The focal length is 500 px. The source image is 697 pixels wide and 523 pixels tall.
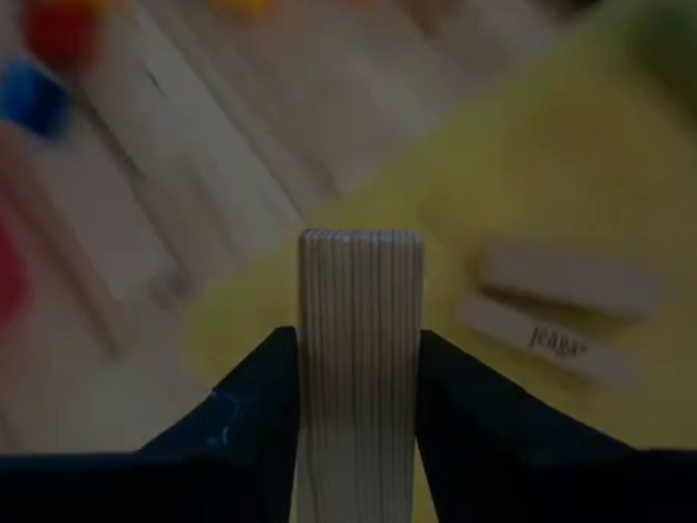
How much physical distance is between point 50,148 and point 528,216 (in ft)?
0.898

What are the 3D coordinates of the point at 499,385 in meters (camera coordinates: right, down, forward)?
(0.023, 0.019, 0.079)

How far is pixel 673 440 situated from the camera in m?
0.233

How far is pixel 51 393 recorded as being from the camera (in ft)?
0.880

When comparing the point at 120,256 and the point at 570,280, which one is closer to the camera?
the point at 570,280

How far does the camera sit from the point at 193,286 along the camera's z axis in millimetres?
267

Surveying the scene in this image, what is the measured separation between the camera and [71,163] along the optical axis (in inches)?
11.16

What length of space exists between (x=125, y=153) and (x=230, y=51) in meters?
0.084

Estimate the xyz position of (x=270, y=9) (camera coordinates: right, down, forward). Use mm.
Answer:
(-45, -144, 282)

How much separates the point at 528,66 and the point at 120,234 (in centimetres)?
22.2

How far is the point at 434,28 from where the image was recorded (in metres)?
0.270

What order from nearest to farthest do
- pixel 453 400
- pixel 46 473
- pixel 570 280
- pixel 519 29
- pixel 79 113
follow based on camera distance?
pixel 46 473 < pixel 453 400 < pixel 570 280 < pixel 519 29 < pixel 79 113

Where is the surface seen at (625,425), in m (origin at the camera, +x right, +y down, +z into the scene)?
(0.125, 0.075, 0.236)

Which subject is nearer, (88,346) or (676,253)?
(676,253)

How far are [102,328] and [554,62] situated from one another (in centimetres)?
25.9

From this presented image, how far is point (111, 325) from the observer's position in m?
0.269

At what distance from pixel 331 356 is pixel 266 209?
184mm

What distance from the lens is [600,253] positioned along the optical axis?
24.6 centimetres

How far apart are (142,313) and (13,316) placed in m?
0.082

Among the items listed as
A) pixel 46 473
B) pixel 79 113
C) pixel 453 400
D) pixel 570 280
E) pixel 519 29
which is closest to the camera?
pixel 46 473

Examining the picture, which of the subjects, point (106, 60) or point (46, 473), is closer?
point (46, 473)

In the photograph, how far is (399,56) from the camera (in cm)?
27.0

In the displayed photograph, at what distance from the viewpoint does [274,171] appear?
270 millimetres
